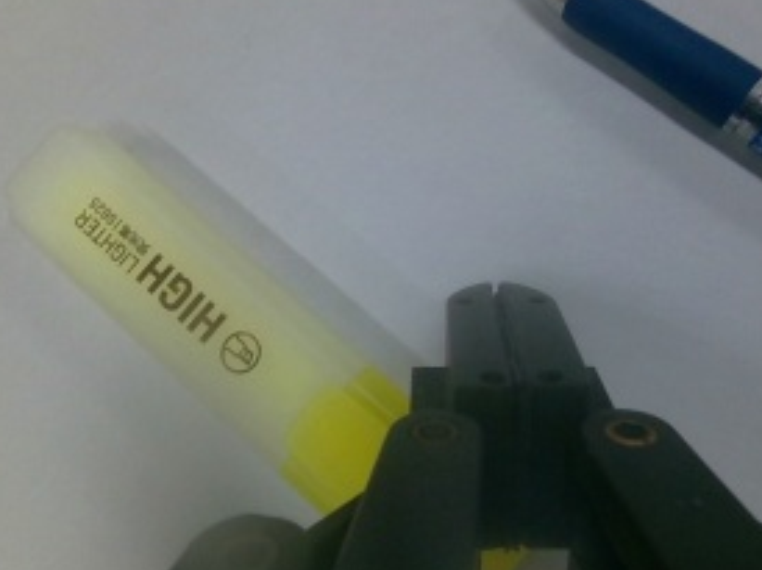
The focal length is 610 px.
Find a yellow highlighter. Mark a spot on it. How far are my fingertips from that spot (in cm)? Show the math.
Where the fingertips would meet: at (489, 331), depth ≈ 11.2 cm
Yellow highlighter: at (312, 401), depth ≈ 9.1 cm
Forward = object depth − fingertip depth = 9.1 − 11.2 = -2.1 cm
Right of the fingertips ≈ -2.8 cm
Down from the fingertips ≈ 0.9 cm
Distance = √(forward² + right² + down²) = √((-2.1)² + (-2.8)² + 0.9²) = 3.6 cm
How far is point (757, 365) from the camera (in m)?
0.108
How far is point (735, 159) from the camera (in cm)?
11.5
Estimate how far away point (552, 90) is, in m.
0.123
